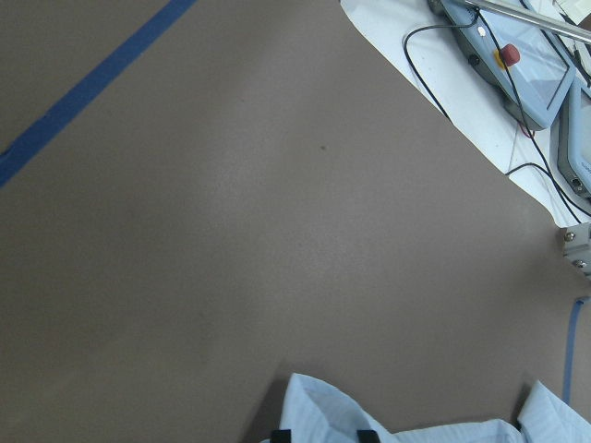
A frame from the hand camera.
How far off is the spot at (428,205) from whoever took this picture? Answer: 0.318 m
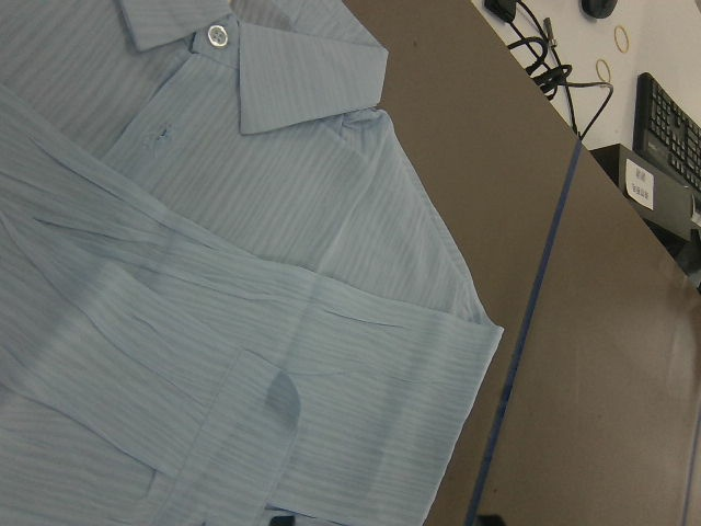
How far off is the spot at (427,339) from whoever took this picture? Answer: 0.363 m
